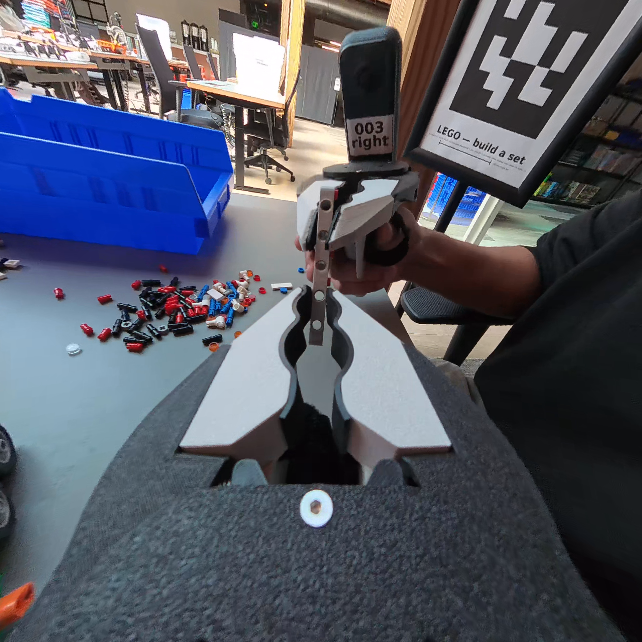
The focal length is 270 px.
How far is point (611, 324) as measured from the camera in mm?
228

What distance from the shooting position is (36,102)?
364mm

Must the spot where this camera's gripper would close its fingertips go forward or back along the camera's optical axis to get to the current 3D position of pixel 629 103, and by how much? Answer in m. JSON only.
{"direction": "forward", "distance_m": 3.862}

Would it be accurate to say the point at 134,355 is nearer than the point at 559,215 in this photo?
Yes

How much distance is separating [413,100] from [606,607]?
0.779 meters

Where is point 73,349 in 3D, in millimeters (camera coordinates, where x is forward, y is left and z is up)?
(200, 184, -21)

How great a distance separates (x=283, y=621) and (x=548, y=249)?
427mm

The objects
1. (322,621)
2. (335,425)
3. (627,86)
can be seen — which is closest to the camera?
(322,621)

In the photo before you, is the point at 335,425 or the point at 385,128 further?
the point at 385,128

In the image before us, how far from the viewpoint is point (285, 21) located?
4.257m

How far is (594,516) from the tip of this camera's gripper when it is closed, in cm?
28.2

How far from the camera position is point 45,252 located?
0.281 meters

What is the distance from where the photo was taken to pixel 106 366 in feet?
0.650

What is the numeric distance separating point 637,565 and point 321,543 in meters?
0.300

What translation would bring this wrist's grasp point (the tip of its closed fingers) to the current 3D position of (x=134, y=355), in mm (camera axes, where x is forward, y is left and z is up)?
(57, 145, -41)

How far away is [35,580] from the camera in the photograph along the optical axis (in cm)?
11.7

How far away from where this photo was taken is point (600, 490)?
214 millimetres

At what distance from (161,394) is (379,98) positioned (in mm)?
274

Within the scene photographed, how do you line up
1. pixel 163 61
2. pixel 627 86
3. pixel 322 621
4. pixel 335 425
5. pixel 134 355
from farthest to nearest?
pixel 627 86 → pixel 163 61 → pixel 134 355 → pixel 335 425 → pixel 322 621

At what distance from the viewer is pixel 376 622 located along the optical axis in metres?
0.038

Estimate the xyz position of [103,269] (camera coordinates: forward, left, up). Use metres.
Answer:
(0.279, 0.225, 0.053)

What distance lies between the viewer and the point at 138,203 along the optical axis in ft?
0.911

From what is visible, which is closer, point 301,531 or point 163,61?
point 301,531

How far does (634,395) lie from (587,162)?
6.276 m

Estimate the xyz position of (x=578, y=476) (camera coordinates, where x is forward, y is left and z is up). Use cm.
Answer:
(22.9, -21.9, -13.2)

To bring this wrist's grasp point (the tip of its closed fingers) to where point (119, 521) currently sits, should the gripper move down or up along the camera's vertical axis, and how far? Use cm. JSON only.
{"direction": "down", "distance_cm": 5.2}

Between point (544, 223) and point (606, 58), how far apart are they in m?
4.456
